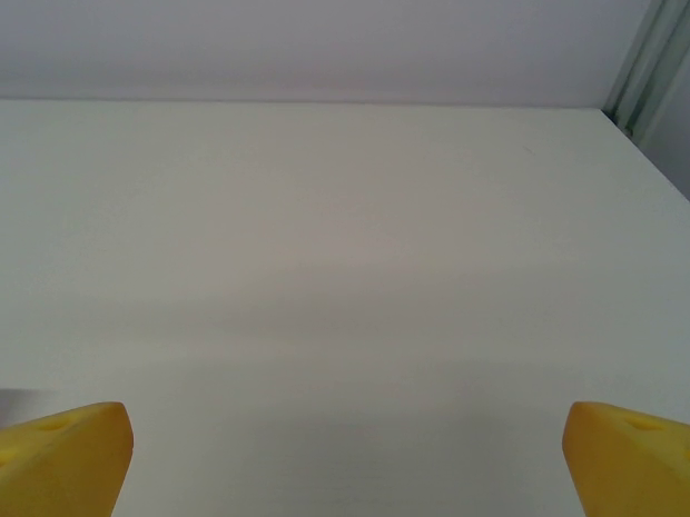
shallower of the point at [648, 354] and the point at [29, 454] - The point at [29, 454].
the point at [234, 396] depth - 0.220 metres.
nearer to lens (the point at [654, 32] / the point at [60, 470]) - The point at [60, 470].
range to the point at [388, 171] - 0.368 metres.
the point at [53, 280] depth from viewpoint - 0.269 metres.
distance between the point at [654, 32] and the point at [648, 354] - 0.341 metres.
